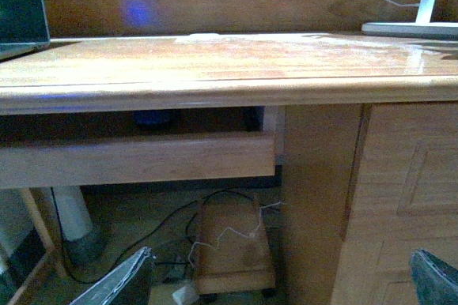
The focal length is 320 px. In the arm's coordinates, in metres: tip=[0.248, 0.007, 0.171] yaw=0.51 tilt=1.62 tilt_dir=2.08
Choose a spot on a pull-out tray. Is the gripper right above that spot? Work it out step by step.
Pull-out tray: at (134, 159)
Spot straight below the gripper: (278, 260)
Error right in the image ≈ -0.136 m
Error up in the image ≈ 0.233 m
Image right, in the arm's axes = (cos(yaw), sin(yaw)) = (cos(0.51), sin(0.51)) = (0.873, 0.488)
Image up, in the arm's axes = (-sin(yaw), cos(yaw)) = (-0.488, 0.873)
Move = error right × image right + error up × image up = -0.136 × (0.873, 0.488) + 0.233 × (-0.488, 0.873) = (-0.232, 0.137) m
Goal = tip + move = (0.248, 0.007) + (-0.232, 0.137) = (0.016, 0.144) m
Distance to move = √((-0.232)² + 0.137²) = 0.269 m
Lined up (within 0.02 m)? 0.269 ≥ 0.02, so no
